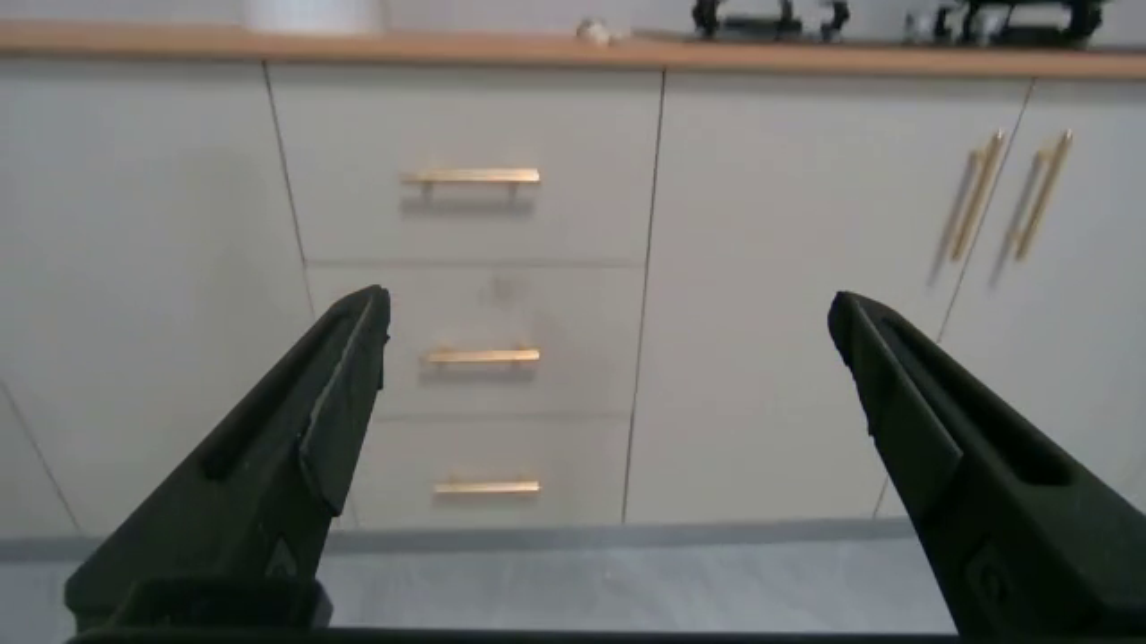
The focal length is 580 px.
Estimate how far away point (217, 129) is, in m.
0.60
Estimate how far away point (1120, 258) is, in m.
0.78
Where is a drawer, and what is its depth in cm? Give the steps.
Location: (380, 124)
Edge pixels: (287, 162), (652, 168)
Size in the image = √((652 − 287)² + (168 − 162)²) = 365 px
Physical size ≈ 40.1 cm
Depth = focal length × physical size / size in the image = 580 × 40.1 / 365 = 63.7 cm
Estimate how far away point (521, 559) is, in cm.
97.5
